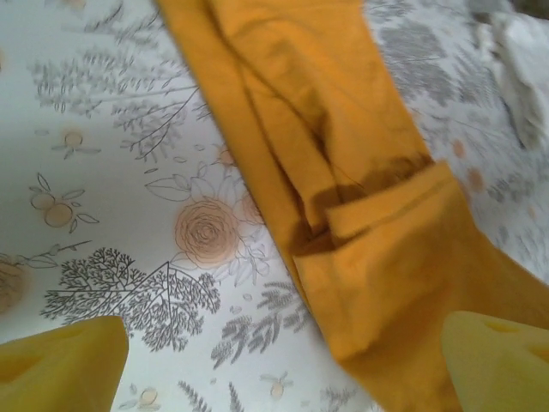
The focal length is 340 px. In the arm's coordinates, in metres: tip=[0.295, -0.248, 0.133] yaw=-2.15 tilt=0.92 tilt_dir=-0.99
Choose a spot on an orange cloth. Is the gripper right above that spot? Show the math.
Orange cloth: at (386, 253)
Spot straight below the gripper: (193, 332)
Error right in the picture ≈ 0.123 m
Error up in the picture ≈ 0.049 m
Picture right, in the arm's axes = (cos(yaw), sin(yaw)) = (cos(-2.15), sin(-2.15)) = (-0.547, -0.837)
Picture up, in the arm's axes = (-sin(yaw), cos(yaw)) = (0.837, -0.547)
Move = error right * picture right + error up * picture up = 0.123 * (-0.547, -0.837) + 0.049 * (0.837, -0.547) = (-0.026, -0.130) m
Goal = tip + move = (0.295, -0.248) + (-0.026, -0.130) = (0.269, -0.378) m
Distance to move = sqrt((-0.026)^2 + (-0.130)^2) = 0.133 m
Lined up (within 0.02 m)? 0.133 >= 0.02, so no
